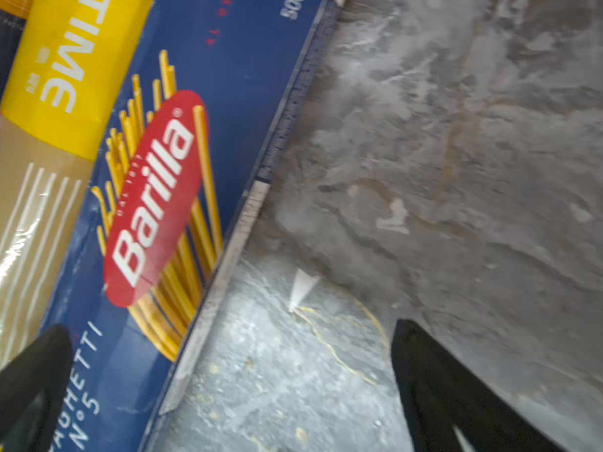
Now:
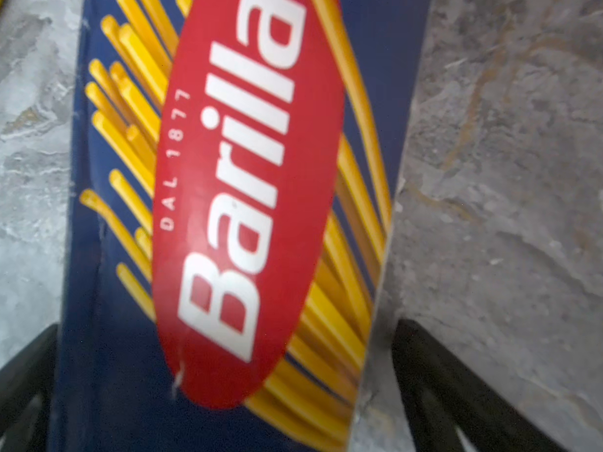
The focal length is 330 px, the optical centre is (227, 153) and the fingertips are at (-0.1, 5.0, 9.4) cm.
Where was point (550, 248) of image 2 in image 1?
[537, 253]
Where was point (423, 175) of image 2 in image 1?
[420, 205]
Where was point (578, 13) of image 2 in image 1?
[518, 77]
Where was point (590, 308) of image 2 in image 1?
[587, 301]
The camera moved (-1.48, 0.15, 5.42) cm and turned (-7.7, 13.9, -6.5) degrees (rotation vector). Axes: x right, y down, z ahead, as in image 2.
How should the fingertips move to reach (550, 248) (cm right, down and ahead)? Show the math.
Match in image 1: (537, 253)
Lens distortion: small
With the camera's turn undone = (537, 253) rotated by (7.7, -13.9, 6.5) degrees = (398, 218)
Parallax in x = 398 − 550 = -152 px
Pixels from centre = 398 − 227 = 171 px
Depth = (focal length × move right − pixels from centre × move ahead) / parallax = (330 × (-1.48) − 171 × 5.42) / (-152) = (-488.4 − 926.82) / (-152) = -1415.22 / (-152) = 9.3 cm
Right of the camera ≈ 9.2 cm
Down from the camera ≈ 2.5 cm
From the fingertips = (right, down, depth) − fingertips = (9.2, 2.5, 9.3) − (-0.1, 5.0, 9.4) = (9.3, -2.5, -0.1) cm
Would the fingertips close on that exact spot? no
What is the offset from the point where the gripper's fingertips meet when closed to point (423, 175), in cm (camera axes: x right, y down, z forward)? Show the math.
Match in image 1: (420, 205)
Lens distortion: small
With the camera's turn undone = (420, 205) rotated by (7.7, -13.9, 6.5) degrees = (319, 172)
Parallax in x = 319 − 423 = -104 px
Pixels from centre = 319 − 227 = 92 px
Depth = (focal length × move right − pixels from centre × move ahead) / parallax = (330 × (-1.48) − 92 × 5.42) / (-104) = (-488.4 − 498.64) / (-104) = -987.04 / (-104) = 9.5 cm
Right of the camera = (x − centre x) × depth / focal length = (423 − 227) × 9.5 / 330 = 5.6 cm
Down from the camera = (y − centre y) × depth / focal length = (175 − 153) × 9.5 / 330 = 0.6 cm
From the fingertips = (right, down, depth) − fingertips = (5.6, 0.6, 9.5) − (-0.1, 5.0, 9.4) = (5.7, -4.4, 0.1) cm
Would the fingertips close on that exact spot? no
